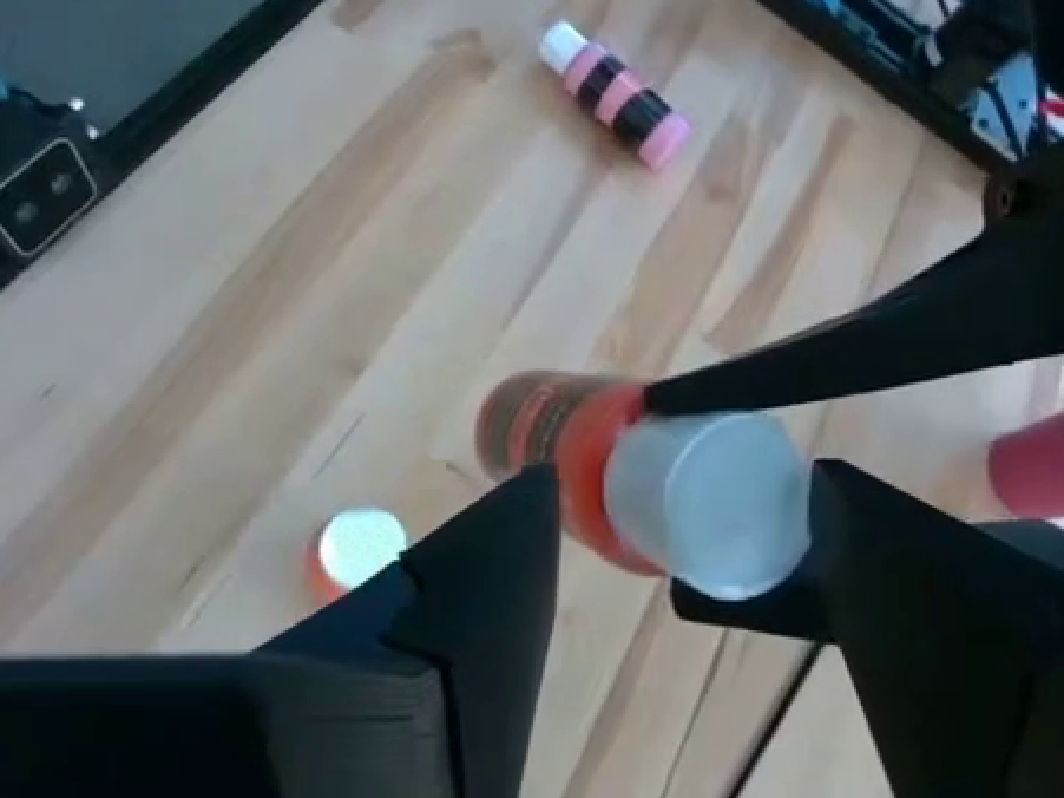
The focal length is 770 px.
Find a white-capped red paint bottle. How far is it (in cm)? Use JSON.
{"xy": [621, 102], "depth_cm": 44.9}
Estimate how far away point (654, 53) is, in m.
0.51
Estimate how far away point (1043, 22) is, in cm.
13.8
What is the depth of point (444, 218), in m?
0.41
